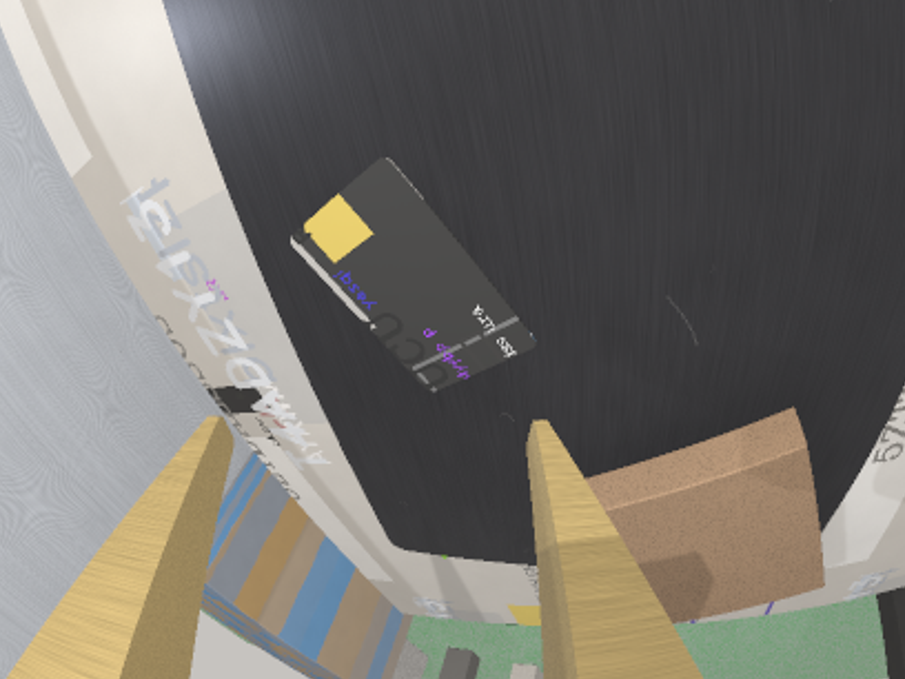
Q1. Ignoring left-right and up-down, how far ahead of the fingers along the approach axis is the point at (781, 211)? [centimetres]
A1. It's 4.3 cm.

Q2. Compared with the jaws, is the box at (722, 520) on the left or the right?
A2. Right!

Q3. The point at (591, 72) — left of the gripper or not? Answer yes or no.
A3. no

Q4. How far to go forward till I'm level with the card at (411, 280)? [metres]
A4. 0.070 m.

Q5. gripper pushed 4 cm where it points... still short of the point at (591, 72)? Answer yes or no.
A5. yes

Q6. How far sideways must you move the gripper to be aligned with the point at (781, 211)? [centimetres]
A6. That's 12.1 cm right.

